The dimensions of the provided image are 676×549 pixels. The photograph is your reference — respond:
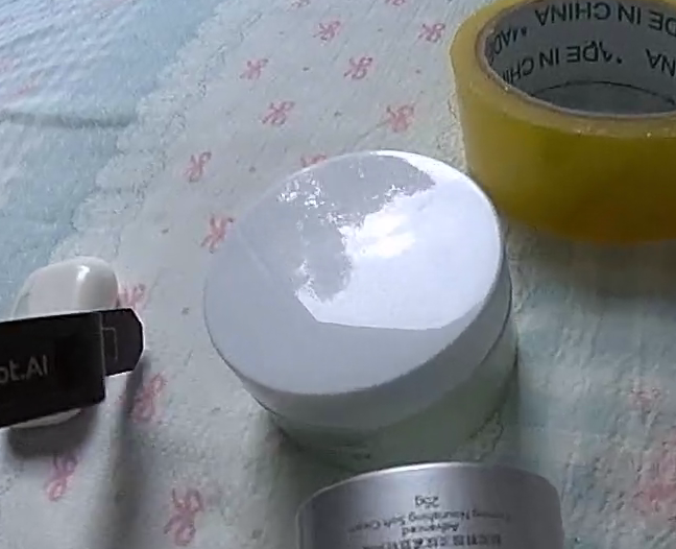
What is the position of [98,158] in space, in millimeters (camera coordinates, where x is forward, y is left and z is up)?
(269, 106, 57)

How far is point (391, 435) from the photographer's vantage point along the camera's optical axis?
5.17 inches

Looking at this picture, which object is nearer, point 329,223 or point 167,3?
point 329,223

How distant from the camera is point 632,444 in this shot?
13.2 centimetres

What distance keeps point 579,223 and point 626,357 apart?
43mm

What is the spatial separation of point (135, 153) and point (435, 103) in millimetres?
123

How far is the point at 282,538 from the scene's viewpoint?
0.143 metres

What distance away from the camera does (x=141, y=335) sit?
0.609ft

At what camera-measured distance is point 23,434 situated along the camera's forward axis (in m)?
0.189

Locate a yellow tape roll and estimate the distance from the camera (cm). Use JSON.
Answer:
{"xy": [607, 121], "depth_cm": 14.9}

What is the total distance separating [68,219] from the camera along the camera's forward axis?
0.249 metres

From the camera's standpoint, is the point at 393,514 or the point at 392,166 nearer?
the point at 393,514

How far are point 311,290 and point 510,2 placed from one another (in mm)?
130

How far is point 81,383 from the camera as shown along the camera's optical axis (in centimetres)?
12.5

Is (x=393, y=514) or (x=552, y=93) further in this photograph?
(x=552, y=93)

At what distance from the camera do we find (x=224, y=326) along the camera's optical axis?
0.137m

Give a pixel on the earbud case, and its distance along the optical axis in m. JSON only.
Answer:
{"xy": [70, 288], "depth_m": 0.199}

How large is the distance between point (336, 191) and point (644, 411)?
9.0 centimetres

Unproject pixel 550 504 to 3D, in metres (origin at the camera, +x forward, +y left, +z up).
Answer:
(0.101, -0.037, -0.039)

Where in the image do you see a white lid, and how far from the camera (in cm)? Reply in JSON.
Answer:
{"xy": [357, 278], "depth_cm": 13.4}
